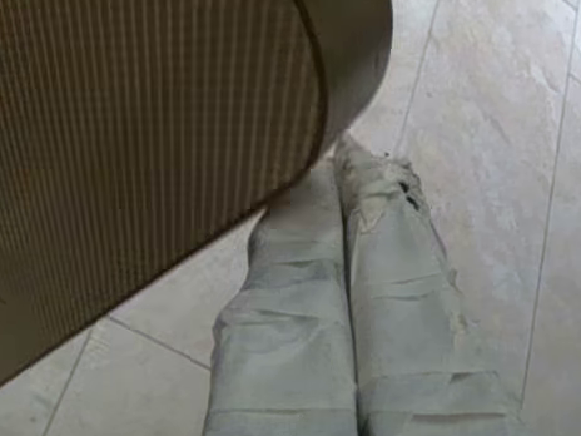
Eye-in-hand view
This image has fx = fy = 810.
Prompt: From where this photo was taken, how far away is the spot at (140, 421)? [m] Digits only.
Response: 0.97

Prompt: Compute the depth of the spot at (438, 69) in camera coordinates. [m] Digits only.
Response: 1.40

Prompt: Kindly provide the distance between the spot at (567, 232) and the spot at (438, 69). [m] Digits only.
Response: 0.35

